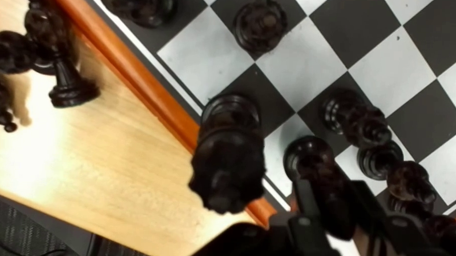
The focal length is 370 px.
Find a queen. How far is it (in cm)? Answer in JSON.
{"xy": [228, 168], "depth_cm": 12.0}
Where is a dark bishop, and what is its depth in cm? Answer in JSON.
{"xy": [326, 176], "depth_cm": 17.9}
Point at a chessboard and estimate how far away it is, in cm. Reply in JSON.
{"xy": [392, 76], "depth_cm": 22.5}
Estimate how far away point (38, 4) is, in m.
0.195
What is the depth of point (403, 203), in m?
0.240
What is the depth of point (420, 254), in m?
0.101
